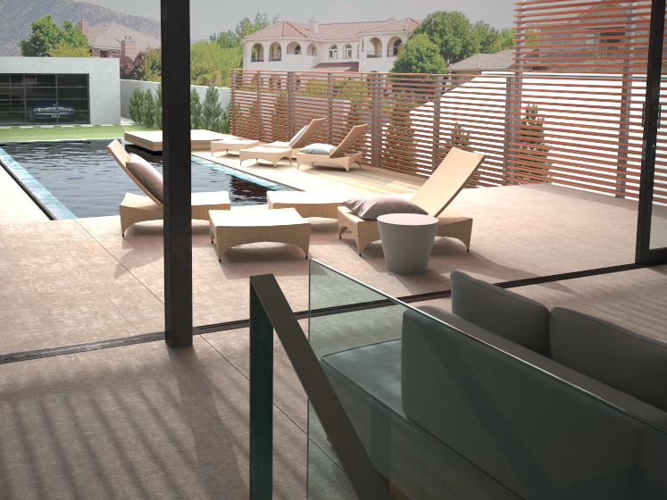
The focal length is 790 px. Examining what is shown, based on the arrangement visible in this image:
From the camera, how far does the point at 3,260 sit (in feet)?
20.5

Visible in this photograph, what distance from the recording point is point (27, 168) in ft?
45.2

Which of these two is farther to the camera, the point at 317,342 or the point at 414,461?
the point at 317,342

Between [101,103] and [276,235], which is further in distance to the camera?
[101,103]

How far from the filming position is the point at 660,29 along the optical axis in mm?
6007

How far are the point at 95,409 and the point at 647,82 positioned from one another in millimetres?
4743

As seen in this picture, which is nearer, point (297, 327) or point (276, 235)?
point (297, 327)

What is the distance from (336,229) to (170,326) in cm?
344

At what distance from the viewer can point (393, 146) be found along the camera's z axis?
1398cm

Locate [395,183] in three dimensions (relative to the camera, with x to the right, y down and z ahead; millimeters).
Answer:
(984, -1068, 12644)

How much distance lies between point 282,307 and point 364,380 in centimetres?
29

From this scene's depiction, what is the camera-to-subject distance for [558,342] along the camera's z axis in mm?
2275

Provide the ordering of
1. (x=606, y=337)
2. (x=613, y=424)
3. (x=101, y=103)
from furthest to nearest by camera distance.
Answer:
1. (x=101, y=103)
2. (x=606, y=337)
3. (x=613, y=424)

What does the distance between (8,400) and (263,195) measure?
25.5 ft

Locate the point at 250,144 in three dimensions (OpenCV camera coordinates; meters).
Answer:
(-1.69, -2.15, 15.92)

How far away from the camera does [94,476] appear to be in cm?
305

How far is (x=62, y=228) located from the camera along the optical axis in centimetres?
746

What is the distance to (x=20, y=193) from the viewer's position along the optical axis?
11.1m

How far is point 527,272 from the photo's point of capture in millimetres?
6189

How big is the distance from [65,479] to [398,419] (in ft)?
5.29

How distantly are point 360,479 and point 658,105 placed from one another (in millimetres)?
5291

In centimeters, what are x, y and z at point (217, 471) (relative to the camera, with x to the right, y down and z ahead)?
(-45, 84, 311)

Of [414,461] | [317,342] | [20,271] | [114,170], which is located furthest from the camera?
[114,170]
